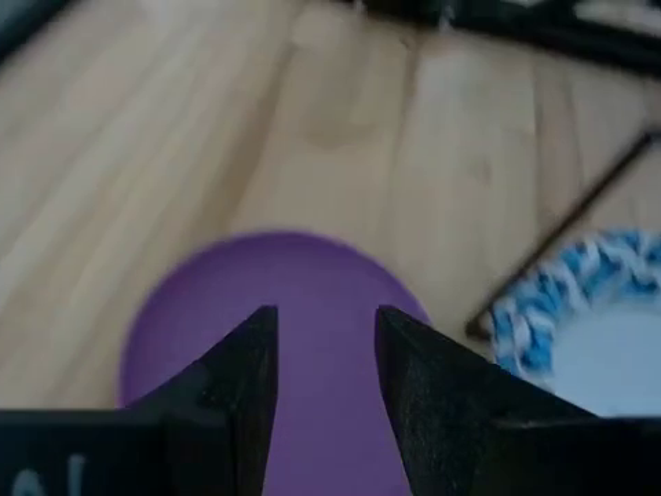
If an object at the centre and the blue-rimmed plate @ 613,321 were listed from left to right, would the blue-rimmed plate @ 613,321 be listed before or after the centre object? After
To slide the blue-rimmed plate @ 613,321 to the nearest side edge of the photo, which way should it move, right or left? Right
